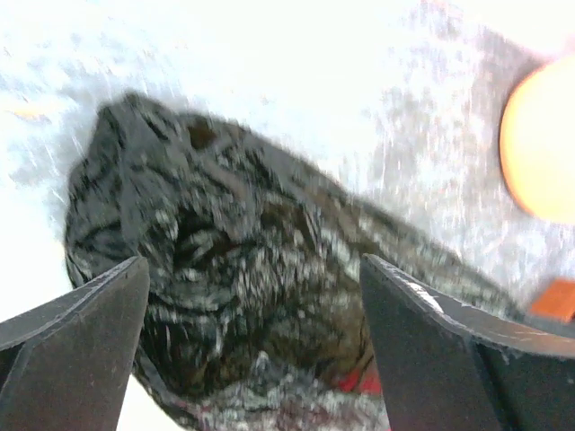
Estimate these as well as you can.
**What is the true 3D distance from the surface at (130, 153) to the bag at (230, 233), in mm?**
80 millimetres

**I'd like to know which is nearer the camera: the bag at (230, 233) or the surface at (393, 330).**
The surface at (393, 330)

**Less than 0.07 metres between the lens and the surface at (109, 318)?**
No

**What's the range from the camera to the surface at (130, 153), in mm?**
235 millimetres

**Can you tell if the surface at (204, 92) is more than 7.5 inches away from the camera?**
Yes

